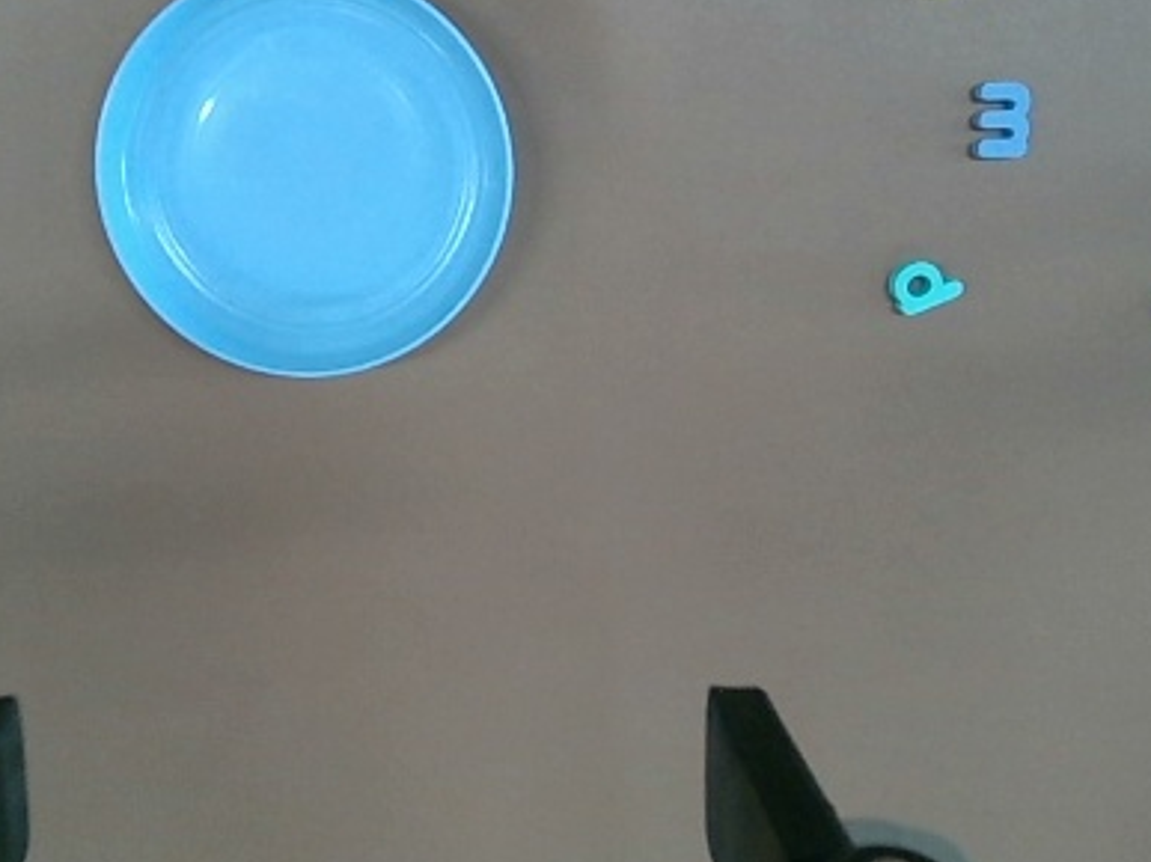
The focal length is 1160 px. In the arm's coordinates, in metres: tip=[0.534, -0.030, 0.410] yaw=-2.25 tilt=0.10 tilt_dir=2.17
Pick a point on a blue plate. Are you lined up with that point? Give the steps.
Blue plate: at (304, 147)
Where the gripper would land: (446, 252)
Offset right in the picture ≈ -0.068 m
Offset up in the picture ≈ 0.052 m
Picture right, in the arm's axes = (cos(yaw), sin(yaw)) = (cos(-2.25), sin(-2.25)) = (-0.628, -0.778)
Picture up, in the arm's axes = (-sin(yaw), cos(yaw)) = (0.778, -0.628)
Move = offset right · picture right + offset up · picture up = -0.068 · (-0.628, -0.778) + 0.052 · (0.778, -0.628) = (0.083, 0.020) m
Target = tip + move = (0.534, -0.030) + (0.083, 0.020) = (0.617, -0.010) m
Distance to move = √(0.083² + 0.020²) = 0.085 m
Lined up (within 0.02 m)? 0.085 ≥ 0.02, so no
